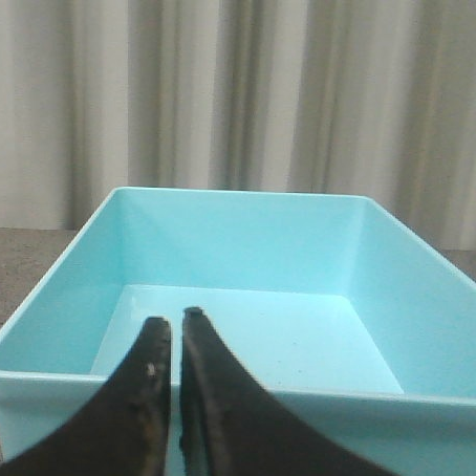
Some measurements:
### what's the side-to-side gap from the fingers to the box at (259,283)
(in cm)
8.6 cm right

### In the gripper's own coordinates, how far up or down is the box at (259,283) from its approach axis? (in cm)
14.8 cm down

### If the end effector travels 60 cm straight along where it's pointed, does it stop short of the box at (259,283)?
no

